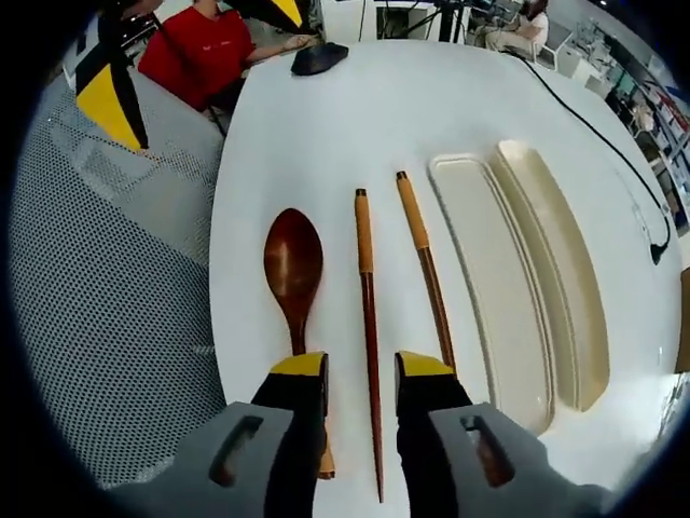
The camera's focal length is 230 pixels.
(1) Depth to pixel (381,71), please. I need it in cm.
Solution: Approximately 23.5 centimetres.
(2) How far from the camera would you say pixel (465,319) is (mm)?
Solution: Maybe 129 millimetres.
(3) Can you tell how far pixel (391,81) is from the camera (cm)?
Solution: About 22.3 centimetres from the camera.
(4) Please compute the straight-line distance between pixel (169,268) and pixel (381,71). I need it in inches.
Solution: Estimated: 13.0 inches.
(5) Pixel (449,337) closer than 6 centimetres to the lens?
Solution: no
